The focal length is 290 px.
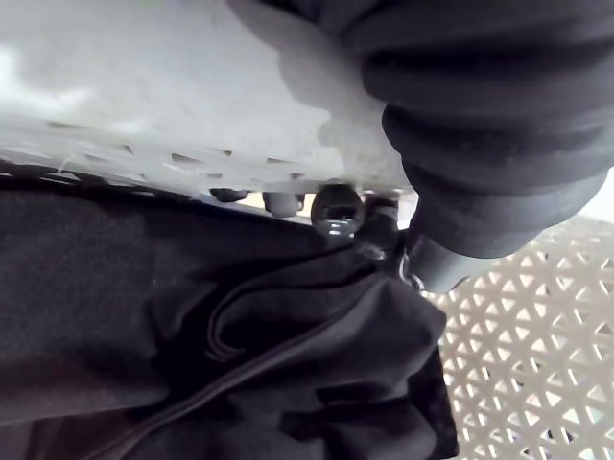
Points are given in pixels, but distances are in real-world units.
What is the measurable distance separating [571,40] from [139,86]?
79 mm

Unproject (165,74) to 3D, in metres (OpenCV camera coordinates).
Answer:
(-0.033, -0.036, 0.062)

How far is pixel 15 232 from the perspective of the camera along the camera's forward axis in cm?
11.1

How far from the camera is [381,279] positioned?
14.2 centimetres

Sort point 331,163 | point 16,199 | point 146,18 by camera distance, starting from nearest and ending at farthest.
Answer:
point 146,18, point 331,163, point 16,199

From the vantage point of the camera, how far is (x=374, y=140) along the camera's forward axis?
7.6 centimetres

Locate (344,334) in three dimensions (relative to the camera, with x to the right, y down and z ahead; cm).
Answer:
(1.4, 4.4, 13.2)

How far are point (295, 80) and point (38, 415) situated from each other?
13.5cm

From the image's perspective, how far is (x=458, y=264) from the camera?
0.274 feet

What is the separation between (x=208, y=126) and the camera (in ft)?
0.245

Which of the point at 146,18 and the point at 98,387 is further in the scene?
the point at 98,387

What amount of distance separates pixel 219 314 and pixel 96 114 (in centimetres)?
8.6

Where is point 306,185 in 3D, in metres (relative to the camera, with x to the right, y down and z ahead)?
(-0.003, -0.020, 0.106)

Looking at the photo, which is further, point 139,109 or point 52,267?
point 52,267

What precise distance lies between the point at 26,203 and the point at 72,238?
2.1cm

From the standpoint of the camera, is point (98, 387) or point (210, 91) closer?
point (210, 91)

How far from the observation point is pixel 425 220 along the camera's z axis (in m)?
0.079

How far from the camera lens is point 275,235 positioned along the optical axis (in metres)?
0.145

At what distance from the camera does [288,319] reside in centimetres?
13.2

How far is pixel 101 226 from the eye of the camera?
126 millimetres

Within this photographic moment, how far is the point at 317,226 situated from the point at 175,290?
0.073 metres

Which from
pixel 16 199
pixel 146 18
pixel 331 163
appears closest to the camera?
pixel 146 18
